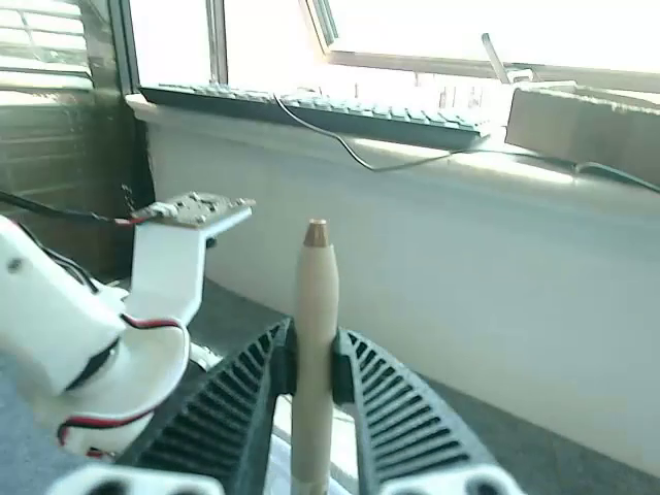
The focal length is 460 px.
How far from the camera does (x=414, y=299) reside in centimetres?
54.0

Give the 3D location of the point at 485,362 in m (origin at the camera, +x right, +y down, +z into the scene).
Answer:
(0.157, 0.126, 0.511)

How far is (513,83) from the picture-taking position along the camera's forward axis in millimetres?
797

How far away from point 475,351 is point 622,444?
0.523ft

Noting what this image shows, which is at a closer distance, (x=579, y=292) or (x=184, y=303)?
(x=184, y=303)

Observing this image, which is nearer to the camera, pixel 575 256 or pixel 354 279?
pixel 575 256

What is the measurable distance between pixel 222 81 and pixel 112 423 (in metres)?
0.795

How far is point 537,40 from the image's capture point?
0.777 metres

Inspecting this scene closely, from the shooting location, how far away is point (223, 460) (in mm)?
81

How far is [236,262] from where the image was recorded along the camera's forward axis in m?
0.705

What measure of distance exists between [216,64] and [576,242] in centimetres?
67.9

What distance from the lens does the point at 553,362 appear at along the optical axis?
466mm

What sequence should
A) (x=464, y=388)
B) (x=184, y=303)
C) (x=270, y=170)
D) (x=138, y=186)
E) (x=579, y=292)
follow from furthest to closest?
(x=138, y=186), (x=270, y=170), (x=464, y=388), (x=579, y=292), (x=184, y=303)

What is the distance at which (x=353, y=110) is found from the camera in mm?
485

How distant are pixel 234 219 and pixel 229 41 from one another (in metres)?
0.748

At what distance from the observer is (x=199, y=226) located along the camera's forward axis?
0.189 m

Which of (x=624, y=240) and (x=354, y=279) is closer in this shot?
(x=624, y=240)

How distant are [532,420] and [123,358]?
1.503 feet

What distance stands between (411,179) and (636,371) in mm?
276

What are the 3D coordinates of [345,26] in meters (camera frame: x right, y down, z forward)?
(0.008, -0.461, 0.970)

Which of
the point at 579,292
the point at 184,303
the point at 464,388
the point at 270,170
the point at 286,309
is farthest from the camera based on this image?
the point at 286,309

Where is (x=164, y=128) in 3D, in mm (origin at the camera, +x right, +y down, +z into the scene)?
(-266, -179, 698)

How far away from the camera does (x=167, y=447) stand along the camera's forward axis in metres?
0.082
